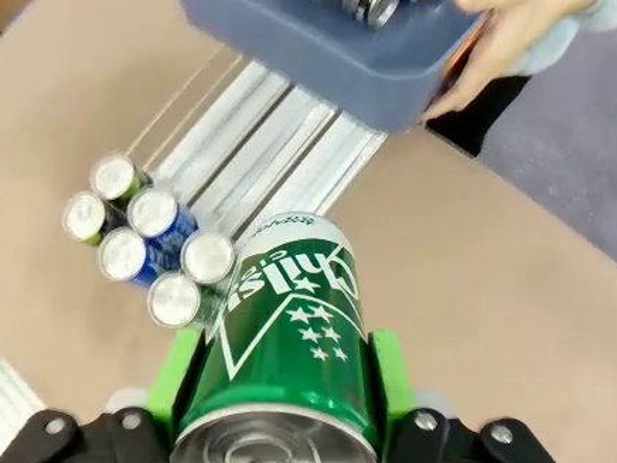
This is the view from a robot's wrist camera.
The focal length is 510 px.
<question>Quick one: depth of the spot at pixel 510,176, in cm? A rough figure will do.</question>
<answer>158 centimetres</answer>
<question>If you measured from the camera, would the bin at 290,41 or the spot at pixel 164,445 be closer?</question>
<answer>The spot at pixel 164,445</answer>
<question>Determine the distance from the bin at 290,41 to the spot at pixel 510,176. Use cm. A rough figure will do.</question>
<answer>138 centimetres</answer>
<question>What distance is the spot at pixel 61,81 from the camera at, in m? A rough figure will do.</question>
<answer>0.71 metres</answer>
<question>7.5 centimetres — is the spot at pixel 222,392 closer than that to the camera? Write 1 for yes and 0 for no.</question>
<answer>0</answer>
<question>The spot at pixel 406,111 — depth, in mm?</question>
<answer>380 millimetres</answer>
